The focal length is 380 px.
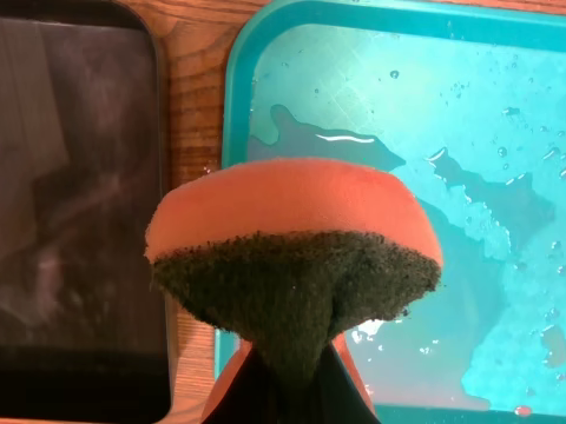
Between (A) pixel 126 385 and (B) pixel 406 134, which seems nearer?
(B) pixel 406 134

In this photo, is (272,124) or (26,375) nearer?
(272,124)

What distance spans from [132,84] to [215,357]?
208 mm

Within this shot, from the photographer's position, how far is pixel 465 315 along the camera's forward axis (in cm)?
28.1

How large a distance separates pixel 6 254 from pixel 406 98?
0.952 ft

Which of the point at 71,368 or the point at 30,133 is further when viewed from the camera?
the point at 71,368

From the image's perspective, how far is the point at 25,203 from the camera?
25.8 cm

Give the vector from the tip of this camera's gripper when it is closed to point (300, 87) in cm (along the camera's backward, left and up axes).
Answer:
(-13.5, -0.9, 10.9)

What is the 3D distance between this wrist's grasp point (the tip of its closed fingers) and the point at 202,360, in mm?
235

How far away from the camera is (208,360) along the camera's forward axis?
11.99 inches

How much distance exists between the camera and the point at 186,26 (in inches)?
8.74

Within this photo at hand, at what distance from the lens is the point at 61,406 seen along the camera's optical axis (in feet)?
0.92

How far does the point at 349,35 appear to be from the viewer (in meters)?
0.22

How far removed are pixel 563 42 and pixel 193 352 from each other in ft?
1.06

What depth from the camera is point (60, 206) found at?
0.849 ft

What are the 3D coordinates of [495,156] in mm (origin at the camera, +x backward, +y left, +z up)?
(-240, -136, 36)

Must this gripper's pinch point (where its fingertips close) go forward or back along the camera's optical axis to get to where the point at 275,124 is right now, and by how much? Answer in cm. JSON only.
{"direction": "forward", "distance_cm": 14.2}

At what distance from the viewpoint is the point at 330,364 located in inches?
2.87

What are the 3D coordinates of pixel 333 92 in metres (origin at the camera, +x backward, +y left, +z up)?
(-0.230, -0.030, 0.072)

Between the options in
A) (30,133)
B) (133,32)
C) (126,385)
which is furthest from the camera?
(126,385)

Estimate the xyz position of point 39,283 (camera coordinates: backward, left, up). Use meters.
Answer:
(-0.279, 0.176, -0.052)

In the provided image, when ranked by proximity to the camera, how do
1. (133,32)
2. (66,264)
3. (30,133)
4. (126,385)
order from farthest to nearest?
(126,385), (66,264), (30,133), (133,32)

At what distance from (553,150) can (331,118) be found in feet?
0.47

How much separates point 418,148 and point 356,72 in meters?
0.06

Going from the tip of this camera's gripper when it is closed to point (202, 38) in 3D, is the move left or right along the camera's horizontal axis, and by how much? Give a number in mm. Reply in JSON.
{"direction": "left", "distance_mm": 48}

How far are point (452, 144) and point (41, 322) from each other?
1.046 ft

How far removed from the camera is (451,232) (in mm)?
259
